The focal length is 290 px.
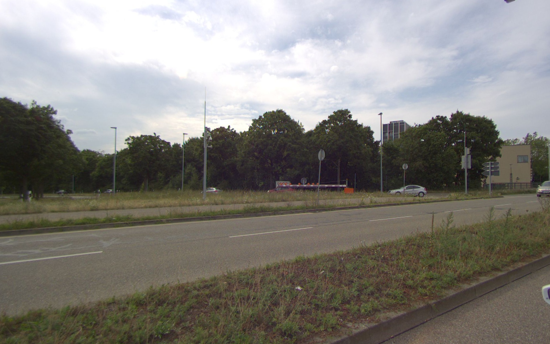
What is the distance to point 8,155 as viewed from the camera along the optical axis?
30.8 meters

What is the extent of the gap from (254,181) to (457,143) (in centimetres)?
3766

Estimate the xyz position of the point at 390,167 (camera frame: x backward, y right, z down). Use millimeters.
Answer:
(-46554, 18744, -646)

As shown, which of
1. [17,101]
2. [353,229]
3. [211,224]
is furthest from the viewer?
[17,101]

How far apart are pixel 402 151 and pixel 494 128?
621 inches

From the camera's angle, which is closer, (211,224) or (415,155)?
(211,224)

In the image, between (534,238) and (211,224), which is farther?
(211,224)

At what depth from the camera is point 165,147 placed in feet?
136

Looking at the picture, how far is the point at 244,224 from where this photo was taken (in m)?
9.84

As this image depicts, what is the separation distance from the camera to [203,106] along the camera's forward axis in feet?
68.1

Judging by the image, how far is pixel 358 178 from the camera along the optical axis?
54.3 m

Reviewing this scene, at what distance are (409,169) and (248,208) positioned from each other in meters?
36.8

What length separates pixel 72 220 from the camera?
939 cm

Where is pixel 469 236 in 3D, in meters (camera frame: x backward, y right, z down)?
(-5.68, 3.86, 1.22)

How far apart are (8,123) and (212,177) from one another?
31.0m

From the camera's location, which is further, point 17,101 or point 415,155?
point 415,155

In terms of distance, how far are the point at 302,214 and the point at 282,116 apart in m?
32.1

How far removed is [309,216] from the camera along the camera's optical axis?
39.0ft

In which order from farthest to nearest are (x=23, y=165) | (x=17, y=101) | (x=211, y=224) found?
(x=23, y=165) → (x=17, y=101) → (x=211, y=224)

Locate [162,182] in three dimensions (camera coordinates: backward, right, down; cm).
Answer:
(-7084, -2763, 238)

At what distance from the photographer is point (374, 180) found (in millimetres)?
44526

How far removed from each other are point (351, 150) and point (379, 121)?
15.8 metres

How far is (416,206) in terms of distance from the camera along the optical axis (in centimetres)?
1631
